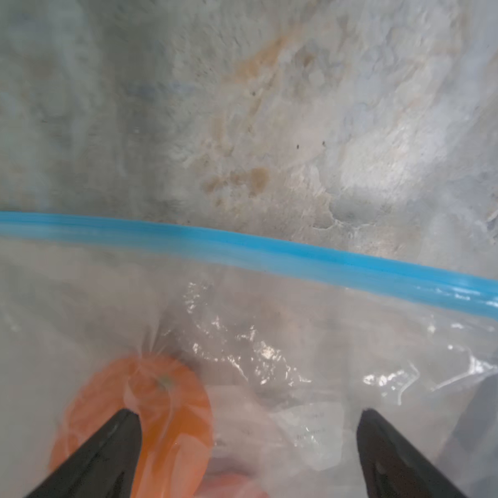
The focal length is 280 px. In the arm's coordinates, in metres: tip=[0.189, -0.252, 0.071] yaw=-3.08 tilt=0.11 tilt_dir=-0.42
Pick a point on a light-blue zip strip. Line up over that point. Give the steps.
Light-blue zip strip: pixel (381, 274)
Where the gripper would land: (261, 310)
Gap right in the image ≈ 0.059 m
Gap up in the image ≈ 0.024 m
Image right, in the arm's axes = (cos(yaw), sin(yaw)) = (cos(-3.08), sin(-3.08)) = (-0.998, -0.062)
Image up, in the arm's axes = (-sin(yaw), cos(yaw)) = (0.062, -0.998)
Move = gap right * image right + gap up * image up = 0.059 * (-0.998, -0.062) + 0.024 * (0.062, -0.998) = (-0.057, -0.028) m
New position = tip + move = (0.189, -0.252) + (-0.057, -0.028) = (0.132, -0.280) m
Distance to move = sqrt((-0.057)^2 + (-0.028)^2) = 0.064 m
Already lined up (within 0.02 m)? 0.064 >= 0.02, so no
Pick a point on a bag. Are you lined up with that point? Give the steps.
Bag: pixel (245, 338)
Where the gripper would land: (261, 310)
Gap right in the image ≈ -0.008 m
Gap up in the image ≈ -0.019 m
Image right, in the arm's axes = (cos(yaw), sin(yaw)) = (cos(-3.08), sin(-3.08)) = (-0.998, -0.062)
Image up, in the arm's axes = (-sin(yaw), cos(yaw)) = (0.062, -0.998)
Move = gap right * image right + gap up * image up = -0.008 * (-0.998, -0.062) + (-0.019) * (0.062, -0.998) = (0.007, 0.019) m
New position = tip + move = (0.189, -0.252) + (0.007, 0.019) = (0.196, -0.233) m
Distance to move = sqrt(0.007^2 + 0.019^2) = 0.02025 m
Lined up (within 0.02 m)? 0.02025 >= 0.02, so no
